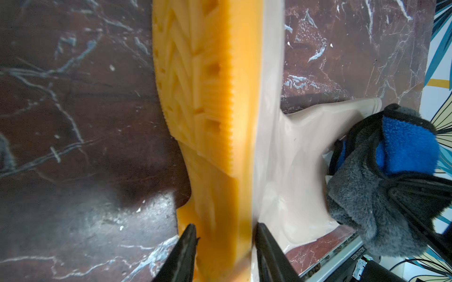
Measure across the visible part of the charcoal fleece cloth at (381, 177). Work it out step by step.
Real size ≈ 14.1 cm
Edge pixels: (372, 252), (391, 105)
Apparent size = sqrt((391 - 372)^2 + (252 - 105)^2) = 148 px
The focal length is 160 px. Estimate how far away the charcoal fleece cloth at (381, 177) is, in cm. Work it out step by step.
Distance = focal length * real size / apparent size = 160 * 14.1 / 148 = 15.2 cm
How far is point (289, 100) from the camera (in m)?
0.175
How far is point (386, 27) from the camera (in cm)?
25.1
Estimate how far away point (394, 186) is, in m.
0.149
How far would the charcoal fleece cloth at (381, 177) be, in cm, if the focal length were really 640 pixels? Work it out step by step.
Distance = focal length * real size / apparent size = 640 * 14.1 / 148 = 61.0 cm
